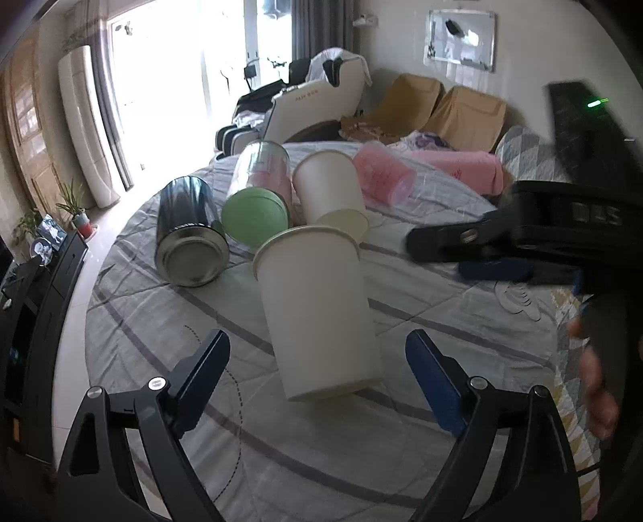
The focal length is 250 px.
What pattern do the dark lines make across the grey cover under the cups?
Stripes

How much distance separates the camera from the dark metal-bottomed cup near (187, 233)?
16.7 centimeters

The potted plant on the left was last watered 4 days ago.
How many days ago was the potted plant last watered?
It was last watered 4 days ago.

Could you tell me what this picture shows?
A black gripper is held over several cups lying on a grey quilted cover in a bright room, with a massage chair and a tall white appliance in the background.

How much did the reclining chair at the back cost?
Can't tell from a photo.

